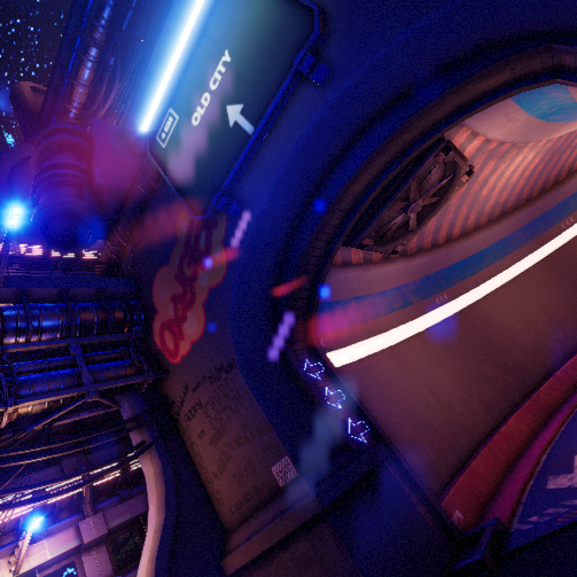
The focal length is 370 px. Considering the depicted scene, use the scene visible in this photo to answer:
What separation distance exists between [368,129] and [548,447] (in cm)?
1632

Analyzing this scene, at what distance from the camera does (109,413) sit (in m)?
17.2

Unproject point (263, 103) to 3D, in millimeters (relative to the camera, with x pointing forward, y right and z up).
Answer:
(11504, -838, 5932)

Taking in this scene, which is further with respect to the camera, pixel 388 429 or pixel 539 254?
pixel 539 254

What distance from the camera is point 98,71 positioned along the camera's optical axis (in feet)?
111

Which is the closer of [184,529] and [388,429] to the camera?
[184,529]

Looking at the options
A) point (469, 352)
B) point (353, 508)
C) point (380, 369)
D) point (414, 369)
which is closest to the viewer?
point (353, 508)

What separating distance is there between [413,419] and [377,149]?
1267 centimetres

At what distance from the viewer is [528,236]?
3241cm

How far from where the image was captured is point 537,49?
10134 millimetres

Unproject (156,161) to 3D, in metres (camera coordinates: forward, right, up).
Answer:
(15.01, -5.65, 5.45)

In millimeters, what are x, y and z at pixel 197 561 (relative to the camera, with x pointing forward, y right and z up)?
(12211, -3030, -8955)

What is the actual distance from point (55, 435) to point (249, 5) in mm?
18404

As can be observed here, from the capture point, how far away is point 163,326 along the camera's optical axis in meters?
15.9

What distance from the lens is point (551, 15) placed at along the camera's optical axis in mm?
9086

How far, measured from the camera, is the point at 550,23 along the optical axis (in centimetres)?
939

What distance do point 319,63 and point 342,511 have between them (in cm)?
1286

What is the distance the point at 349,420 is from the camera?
1475 centimetres

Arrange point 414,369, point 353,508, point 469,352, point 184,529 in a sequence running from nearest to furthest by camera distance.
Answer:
point 353,508 < point 184,529 < point 414,369 < point 469,352

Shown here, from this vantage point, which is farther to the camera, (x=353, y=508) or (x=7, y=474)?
(x=7, y=474)

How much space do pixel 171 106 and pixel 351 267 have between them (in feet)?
37.5

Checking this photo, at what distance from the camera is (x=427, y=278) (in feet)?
85.3

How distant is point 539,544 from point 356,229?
1162 cm
